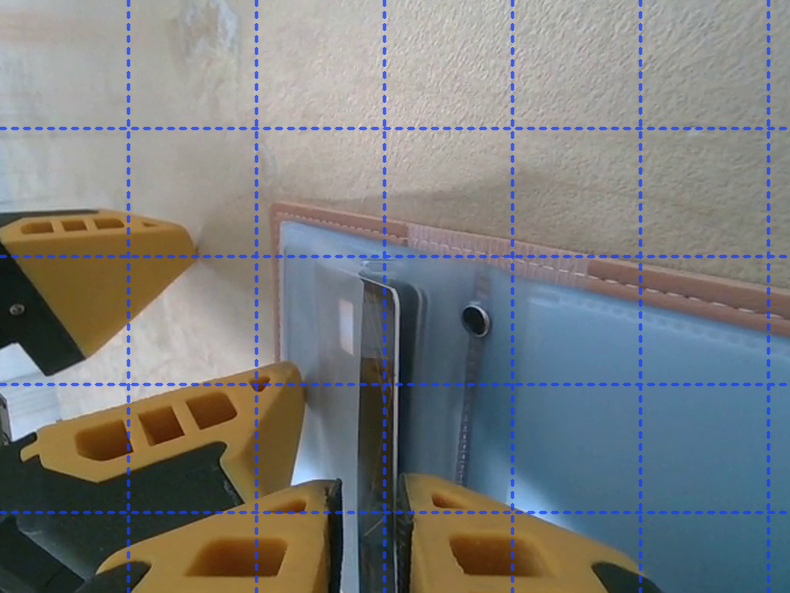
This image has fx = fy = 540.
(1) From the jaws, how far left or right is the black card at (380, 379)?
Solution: From here, 0.2 cm to the right.
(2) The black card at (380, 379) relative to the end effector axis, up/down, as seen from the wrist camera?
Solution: 0.6 cm up.
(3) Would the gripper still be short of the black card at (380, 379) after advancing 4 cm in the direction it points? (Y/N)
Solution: N
